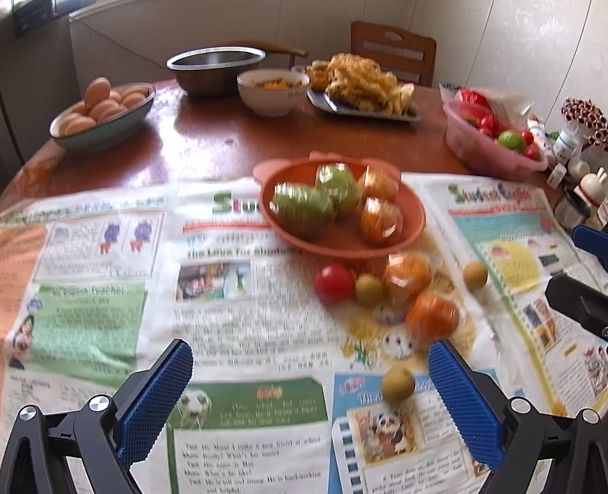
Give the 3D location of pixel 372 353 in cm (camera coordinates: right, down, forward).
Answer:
(4.8, 7.5, 19.3)

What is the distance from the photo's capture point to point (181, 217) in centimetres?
25.6

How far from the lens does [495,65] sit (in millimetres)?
748

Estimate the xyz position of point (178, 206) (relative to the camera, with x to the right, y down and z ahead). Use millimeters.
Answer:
(-121, -40, 263)

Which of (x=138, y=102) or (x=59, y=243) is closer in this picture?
(x=59, y=243)

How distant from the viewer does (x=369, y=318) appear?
211 millimetres

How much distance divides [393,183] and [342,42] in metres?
1.20

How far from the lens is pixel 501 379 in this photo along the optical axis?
0.18m

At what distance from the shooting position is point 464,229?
0.29m

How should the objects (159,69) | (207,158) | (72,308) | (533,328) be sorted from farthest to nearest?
(159,69)
(207,158)
(533,328)
(72,308)

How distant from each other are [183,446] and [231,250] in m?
0.15

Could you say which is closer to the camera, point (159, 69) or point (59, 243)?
point (59, 243)

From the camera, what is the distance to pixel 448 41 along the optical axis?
35.66 inches

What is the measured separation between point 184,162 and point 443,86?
0.61 m

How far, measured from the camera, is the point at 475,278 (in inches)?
8.98

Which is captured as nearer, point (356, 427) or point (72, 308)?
point (356, 427)

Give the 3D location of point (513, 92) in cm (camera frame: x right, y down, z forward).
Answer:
(39.7, -30.5, 39.9)

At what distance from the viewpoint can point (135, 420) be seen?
61 mm

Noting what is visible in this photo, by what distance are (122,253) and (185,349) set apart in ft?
0.56

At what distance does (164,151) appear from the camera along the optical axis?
33.5 centimetres

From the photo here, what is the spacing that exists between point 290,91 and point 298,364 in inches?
13.91

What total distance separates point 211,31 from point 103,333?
3.923ft

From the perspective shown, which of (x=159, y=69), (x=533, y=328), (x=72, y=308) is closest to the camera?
(x=72, y=308)
